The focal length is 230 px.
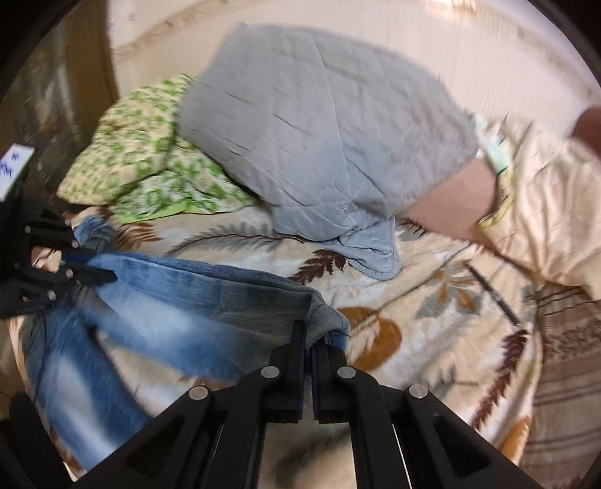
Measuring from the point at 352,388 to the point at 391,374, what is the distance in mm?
217

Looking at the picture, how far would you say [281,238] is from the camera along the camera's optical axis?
0.365 metres

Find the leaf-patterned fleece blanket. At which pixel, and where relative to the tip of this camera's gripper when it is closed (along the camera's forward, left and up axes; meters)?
(432,339), offset (0.136, -0.171, -0.062)

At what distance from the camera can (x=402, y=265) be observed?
339 mm

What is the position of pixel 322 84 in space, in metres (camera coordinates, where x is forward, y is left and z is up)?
(0.275, -0.028, 0.277)

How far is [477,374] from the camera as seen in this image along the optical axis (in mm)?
222

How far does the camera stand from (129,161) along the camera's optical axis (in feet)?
1.185

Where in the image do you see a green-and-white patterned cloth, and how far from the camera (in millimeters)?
(150,158), 378 millimeters

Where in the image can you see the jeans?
[210, 293]

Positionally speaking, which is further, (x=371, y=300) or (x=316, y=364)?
(x=371, y=300)

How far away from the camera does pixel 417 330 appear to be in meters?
0.277

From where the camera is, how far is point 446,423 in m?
0.047

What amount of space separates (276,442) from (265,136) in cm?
38.5

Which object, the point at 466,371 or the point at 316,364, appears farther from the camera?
the point at 466,371

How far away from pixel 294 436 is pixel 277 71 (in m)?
0.513

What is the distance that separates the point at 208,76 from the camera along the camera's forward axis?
356 millimetres

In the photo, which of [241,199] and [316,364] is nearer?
[316,364]

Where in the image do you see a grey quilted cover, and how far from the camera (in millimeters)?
(323, 135), 282 millimeters

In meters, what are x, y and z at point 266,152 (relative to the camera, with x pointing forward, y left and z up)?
(0.305, 0.055, 0.164)

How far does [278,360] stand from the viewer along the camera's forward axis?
85mm

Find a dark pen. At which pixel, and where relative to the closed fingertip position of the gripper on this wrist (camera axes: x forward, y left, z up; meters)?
(494, 296), offset (0.165, -0.325, -0.016)

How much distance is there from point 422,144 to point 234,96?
0.328m
